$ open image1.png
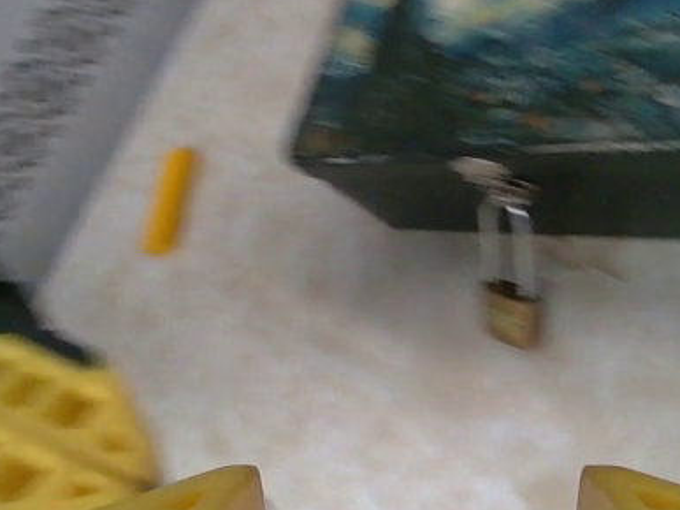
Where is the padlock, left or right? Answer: Right.
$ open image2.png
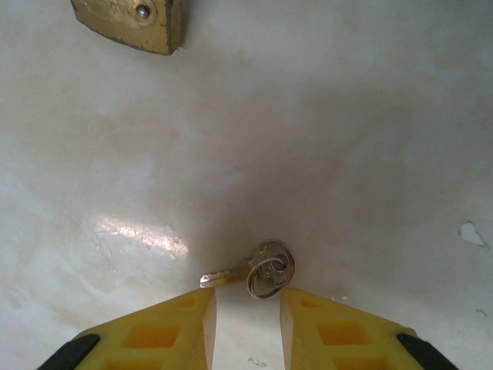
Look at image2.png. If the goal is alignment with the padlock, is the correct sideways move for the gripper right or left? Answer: Left.
